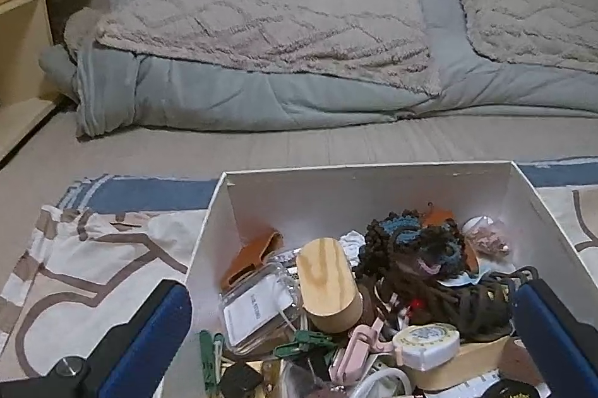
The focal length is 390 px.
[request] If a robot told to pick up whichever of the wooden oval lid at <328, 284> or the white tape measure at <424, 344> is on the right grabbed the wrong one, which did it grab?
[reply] the wooden oval lid
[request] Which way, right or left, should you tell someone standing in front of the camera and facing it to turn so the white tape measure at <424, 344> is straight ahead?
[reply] left
